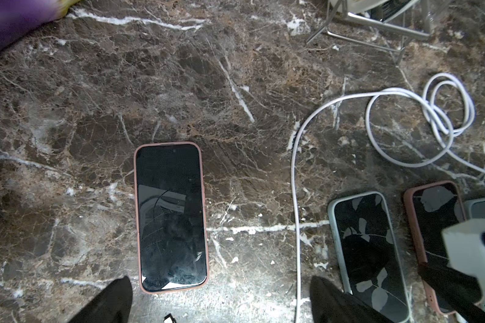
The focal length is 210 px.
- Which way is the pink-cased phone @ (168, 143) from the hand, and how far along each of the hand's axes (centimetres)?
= left 5.7, up 0.9, forward 15.7
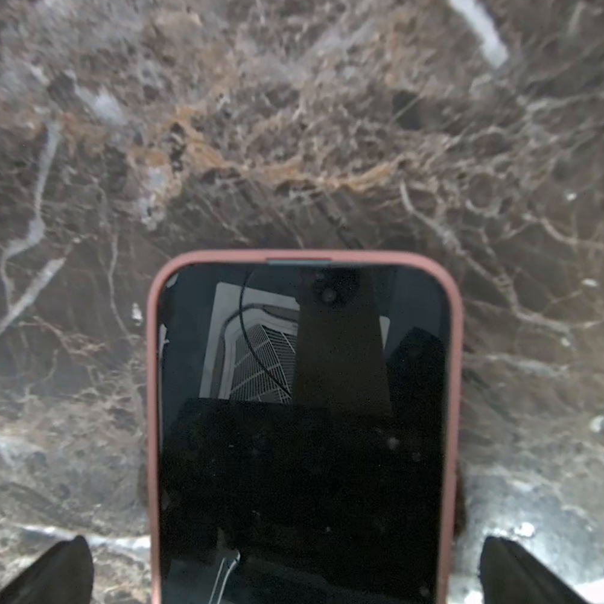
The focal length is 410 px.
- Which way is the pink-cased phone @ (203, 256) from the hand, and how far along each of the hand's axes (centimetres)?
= left 2.0, up 5.6, forward 3.8
